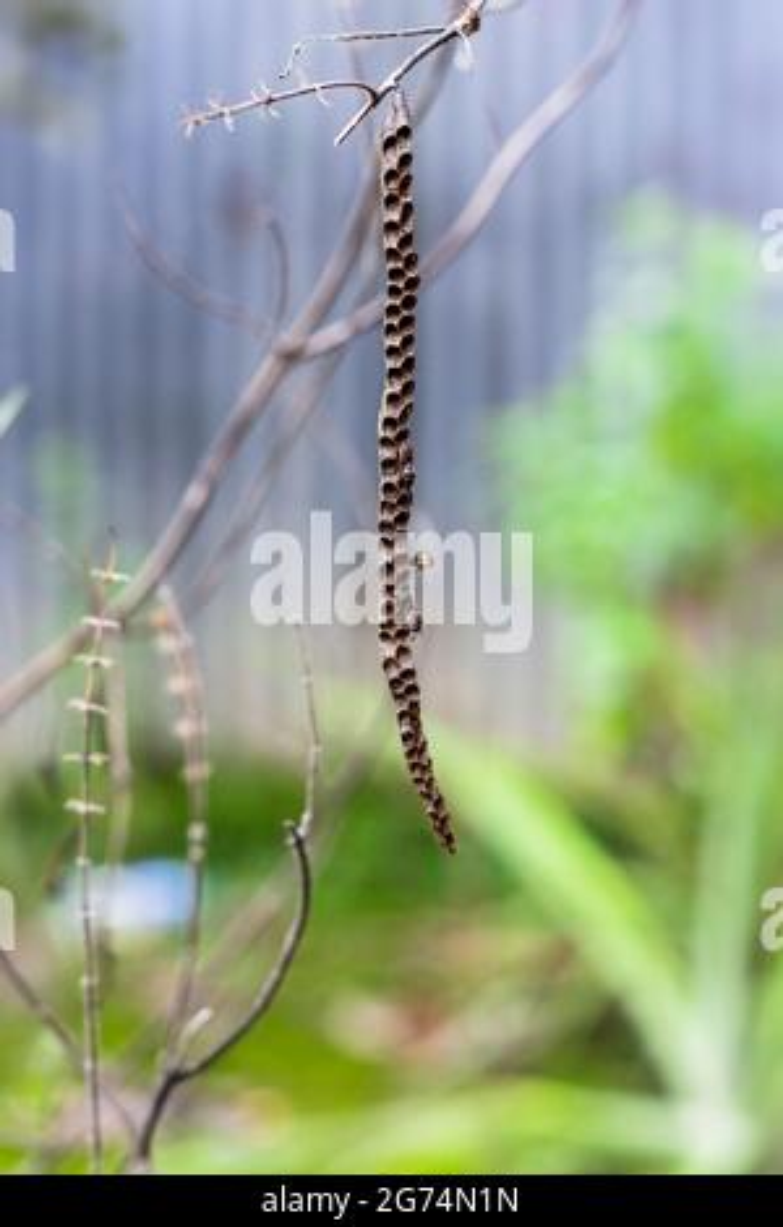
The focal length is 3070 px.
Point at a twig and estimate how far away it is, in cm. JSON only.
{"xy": [82, 854], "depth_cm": 71.4}
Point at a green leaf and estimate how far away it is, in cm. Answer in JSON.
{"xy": [575, 891], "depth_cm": 176.2}
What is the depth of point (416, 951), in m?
2.186
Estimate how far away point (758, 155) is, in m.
2.388
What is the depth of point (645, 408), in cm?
195.0
